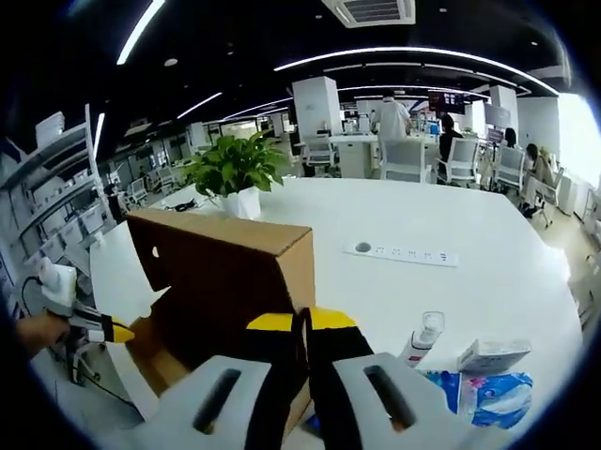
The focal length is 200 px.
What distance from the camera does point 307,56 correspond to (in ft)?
10.013

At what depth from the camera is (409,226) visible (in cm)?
53.4

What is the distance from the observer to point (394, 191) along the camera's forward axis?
0.785 m

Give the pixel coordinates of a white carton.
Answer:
[493,356]

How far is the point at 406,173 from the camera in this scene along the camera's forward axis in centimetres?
177.7

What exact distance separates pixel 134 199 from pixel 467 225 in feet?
19.905

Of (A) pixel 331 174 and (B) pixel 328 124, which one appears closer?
(A) pixel 331 174

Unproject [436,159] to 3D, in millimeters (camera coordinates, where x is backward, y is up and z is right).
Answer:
(-2017, 795, 1717)

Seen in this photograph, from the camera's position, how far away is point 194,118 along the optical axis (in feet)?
17.731

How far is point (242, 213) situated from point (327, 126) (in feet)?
17.813

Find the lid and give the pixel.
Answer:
[226,281]

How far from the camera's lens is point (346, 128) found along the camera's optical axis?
5.398 meters

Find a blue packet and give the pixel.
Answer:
(479, 389)

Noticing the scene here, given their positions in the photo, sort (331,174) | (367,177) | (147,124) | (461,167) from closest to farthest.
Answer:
(461,167) < (367,177) < (331,174) < (147,124)

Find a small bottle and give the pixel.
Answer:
(418, 339)

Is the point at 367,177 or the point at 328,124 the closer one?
the point at 367,177

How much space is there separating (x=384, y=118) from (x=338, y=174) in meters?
1.402

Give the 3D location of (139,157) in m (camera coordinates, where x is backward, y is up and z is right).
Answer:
(-4.543, 2.068, -5.226)

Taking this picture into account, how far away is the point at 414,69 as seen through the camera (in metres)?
3.510

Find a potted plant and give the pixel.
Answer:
(235,164)

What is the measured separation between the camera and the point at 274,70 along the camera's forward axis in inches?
146.42

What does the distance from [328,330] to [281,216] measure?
656 mm

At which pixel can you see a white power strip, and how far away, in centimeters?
(399, 253), 43.8 centimeters
